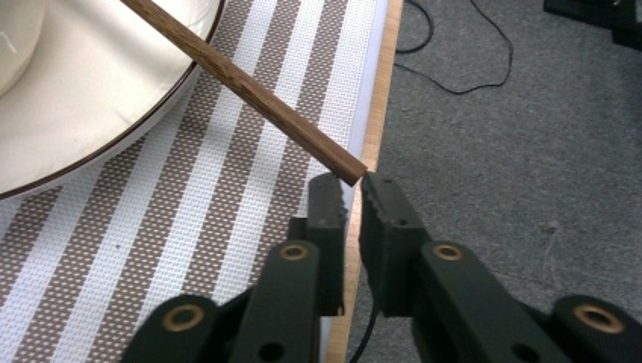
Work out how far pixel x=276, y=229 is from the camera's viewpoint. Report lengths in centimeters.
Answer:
12.7 cm
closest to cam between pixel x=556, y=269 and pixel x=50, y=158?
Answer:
Pixel x=50, y=158
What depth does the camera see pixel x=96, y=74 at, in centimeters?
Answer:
13.4 cm
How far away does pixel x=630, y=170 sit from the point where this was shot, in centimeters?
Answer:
89.4 cm
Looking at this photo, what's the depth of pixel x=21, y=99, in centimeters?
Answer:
12.9 cm
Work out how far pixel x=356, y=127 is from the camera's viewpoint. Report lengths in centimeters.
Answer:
14.5 cm
